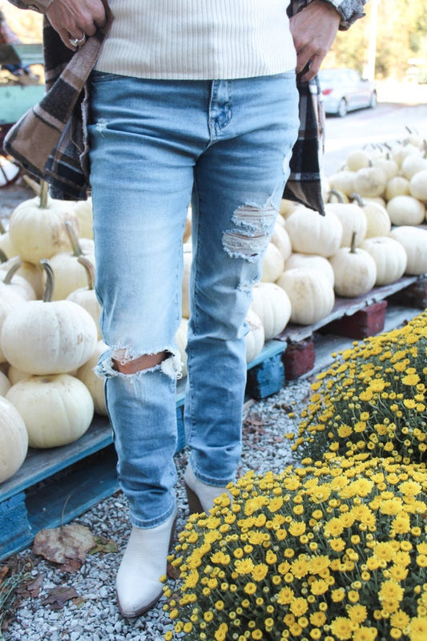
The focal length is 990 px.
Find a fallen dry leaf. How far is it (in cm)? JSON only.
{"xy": [64, 545], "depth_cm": 229.2}
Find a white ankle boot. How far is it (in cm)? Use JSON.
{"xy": [143, 568], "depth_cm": 208.4}
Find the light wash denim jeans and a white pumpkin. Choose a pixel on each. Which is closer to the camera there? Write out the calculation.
Light wash denim jeans: pixel (147, 261), depth ≈ 184.9 cm
White pumpkin: pixel (53, 409), depth ≈ 236.3 cm
Depths: 184.9 < 236.3
Answer: light wash denim jeans
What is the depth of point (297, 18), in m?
1.999
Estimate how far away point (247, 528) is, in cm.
174.2
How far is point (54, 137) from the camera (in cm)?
193.5
